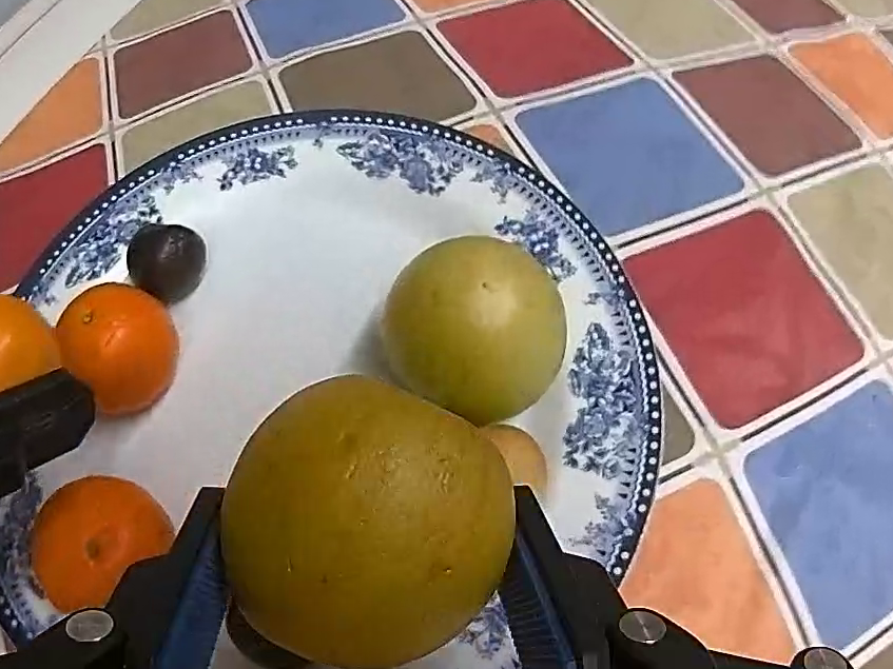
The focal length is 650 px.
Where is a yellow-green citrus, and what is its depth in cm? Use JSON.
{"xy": [368, 520], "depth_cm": 8.9}
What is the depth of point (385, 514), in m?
0.090
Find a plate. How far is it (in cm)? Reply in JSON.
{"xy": [313, 178], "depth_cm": 23.0}
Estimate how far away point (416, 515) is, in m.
0.090
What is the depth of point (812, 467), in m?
0.158
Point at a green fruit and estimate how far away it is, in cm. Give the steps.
Position in the image: (477, 329)
Endpoints: (394, 281), (560, 367)
Size in the image = √((560 - 394)² + (367 - 281)²) = 187 px
Real size ≈ 4.8 cm
Depth = focal length × real size / size in the image = 650 × 4.8 / 187 = 16.7 cm
